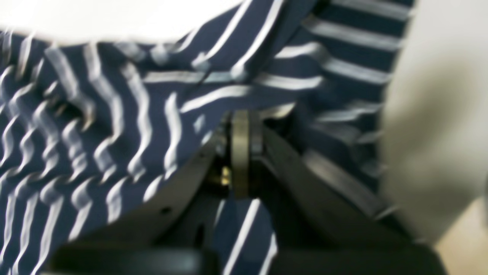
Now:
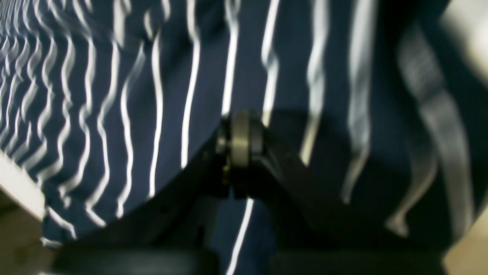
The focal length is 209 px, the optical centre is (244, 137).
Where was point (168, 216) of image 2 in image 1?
on the gripper
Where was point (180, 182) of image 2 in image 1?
on the gripper
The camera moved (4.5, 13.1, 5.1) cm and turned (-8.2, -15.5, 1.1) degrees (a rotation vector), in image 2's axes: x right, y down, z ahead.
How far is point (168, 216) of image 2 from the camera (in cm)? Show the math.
Same point in image 1: it moves with the camera, so can't triangulate
Estimated depth ≈ 5.6 cm
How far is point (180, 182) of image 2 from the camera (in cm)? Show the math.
Same point in image 1: it moves with the camera, so can't triangulate
Estimated depth ≈ 6.9 cm
